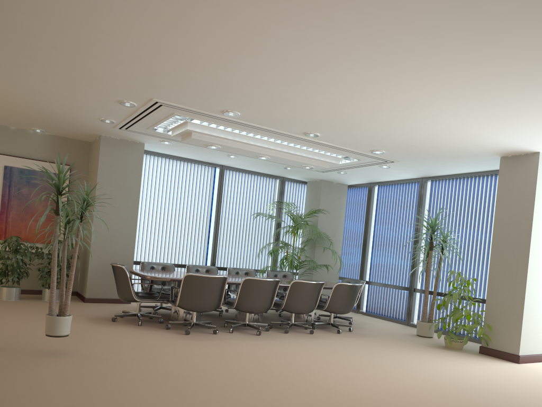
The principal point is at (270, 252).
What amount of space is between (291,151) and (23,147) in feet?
16.3

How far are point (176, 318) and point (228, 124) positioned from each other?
10.0ft

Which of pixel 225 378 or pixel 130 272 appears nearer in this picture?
pixel 225 378

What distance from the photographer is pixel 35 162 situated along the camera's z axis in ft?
28.5

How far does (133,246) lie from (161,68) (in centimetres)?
459

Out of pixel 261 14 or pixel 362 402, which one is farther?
pixel 362 402

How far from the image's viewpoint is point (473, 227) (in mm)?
8618

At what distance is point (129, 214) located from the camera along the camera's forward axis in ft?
28.7

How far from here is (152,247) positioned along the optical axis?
978 cm

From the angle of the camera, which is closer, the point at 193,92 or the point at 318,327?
the point at 193,92

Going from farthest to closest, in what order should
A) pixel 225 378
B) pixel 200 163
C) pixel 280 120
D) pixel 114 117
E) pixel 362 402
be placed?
pixel 200 163
pixel 114 117
pixel 280 120
pixel 225 378
pixel 362 402

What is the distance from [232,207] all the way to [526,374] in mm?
6822

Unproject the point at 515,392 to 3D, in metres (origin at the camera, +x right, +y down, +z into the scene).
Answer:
(2.64, 1.51, 5.04)

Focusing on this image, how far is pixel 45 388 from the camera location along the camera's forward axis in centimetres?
374

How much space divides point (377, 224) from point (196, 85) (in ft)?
21.4

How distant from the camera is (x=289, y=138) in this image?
7263 millimetres

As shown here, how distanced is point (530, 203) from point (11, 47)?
679 centimetres

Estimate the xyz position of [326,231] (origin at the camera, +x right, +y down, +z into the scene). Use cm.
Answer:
(134, -51, 1117)

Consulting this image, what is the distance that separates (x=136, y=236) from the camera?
377 inches

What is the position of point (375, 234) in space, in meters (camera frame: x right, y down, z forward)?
(2.41, -0.43, 10.74)

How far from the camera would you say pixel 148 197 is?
9686 mm

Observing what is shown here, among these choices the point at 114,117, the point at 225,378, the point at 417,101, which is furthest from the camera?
the point at 114,117

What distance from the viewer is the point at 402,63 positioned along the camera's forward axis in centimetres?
415
